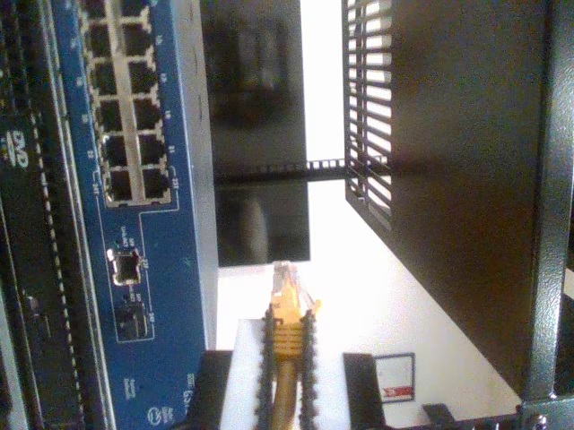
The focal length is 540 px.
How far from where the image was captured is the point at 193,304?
0.791 feet

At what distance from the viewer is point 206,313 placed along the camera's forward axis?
24.9 centimetres

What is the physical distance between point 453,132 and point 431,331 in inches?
152.31

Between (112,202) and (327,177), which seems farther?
(327,177)

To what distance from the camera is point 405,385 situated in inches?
165.63

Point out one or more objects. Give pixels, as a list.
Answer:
- cable (284, 377)

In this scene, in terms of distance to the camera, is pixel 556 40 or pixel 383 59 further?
pixel 383 59

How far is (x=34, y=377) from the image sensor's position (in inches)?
8.99

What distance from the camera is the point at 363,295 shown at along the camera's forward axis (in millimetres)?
3744

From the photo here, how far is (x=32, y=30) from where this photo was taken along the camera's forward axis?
7.71 inches

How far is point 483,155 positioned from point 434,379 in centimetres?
416.1

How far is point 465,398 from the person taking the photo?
4244 mm

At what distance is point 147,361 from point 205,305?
1.39 inches

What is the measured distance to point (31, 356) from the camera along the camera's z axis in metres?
0.23

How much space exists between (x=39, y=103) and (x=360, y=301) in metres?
3.66

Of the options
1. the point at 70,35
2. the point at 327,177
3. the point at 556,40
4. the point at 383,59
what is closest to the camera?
the point at 70,35

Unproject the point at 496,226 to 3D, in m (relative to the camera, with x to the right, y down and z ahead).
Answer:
(0.107, 0.007, 0.290)

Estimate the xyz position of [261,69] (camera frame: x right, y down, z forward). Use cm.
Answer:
(-4.9, -22.1, 84.2)
